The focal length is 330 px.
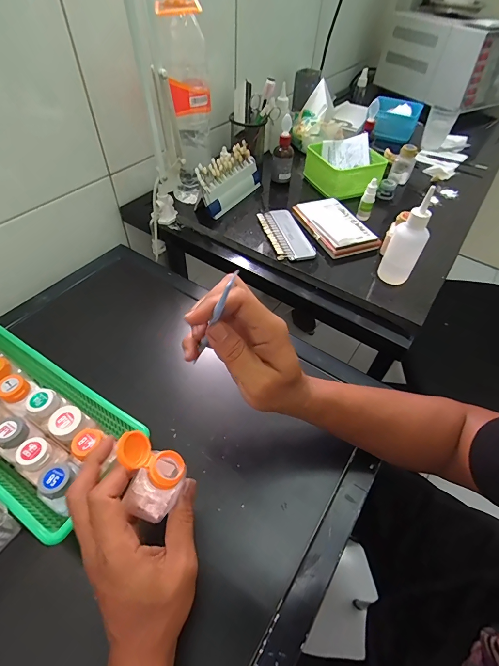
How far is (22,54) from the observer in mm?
789

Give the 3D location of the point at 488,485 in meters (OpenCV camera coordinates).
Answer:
(0.236, 0.150, 0.326)

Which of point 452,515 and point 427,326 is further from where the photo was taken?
point 427,326

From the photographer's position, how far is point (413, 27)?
1082 mm

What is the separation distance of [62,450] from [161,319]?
0.917 ft

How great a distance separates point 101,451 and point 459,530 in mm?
514

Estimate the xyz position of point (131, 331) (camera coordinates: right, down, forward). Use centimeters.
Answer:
(-21.1, -0.3, 58.8)

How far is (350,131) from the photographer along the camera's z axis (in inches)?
35.86

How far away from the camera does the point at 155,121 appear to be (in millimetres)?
533

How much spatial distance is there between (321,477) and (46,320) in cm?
54.0

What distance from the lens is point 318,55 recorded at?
1.04 m

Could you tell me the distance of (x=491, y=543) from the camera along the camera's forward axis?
469mm

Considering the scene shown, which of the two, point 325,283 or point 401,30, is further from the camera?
point 401,30

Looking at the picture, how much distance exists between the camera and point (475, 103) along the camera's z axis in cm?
110.3

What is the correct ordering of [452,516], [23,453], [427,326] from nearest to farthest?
[23,453]
[452,516]
[427,326]

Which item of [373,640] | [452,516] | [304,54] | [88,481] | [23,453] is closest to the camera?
[88,481]

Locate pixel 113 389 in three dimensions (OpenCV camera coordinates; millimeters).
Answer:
(-239, 99, 577)

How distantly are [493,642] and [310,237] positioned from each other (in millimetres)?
559

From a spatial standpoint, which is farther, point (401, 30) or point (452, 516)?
point (401, 30)

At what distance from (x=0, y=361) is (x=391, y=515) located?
0.58 metres

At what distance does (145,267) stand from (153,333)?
0.414 ft

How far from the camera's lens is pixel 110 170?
0.65m

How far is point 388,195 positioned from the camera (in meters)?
0.70
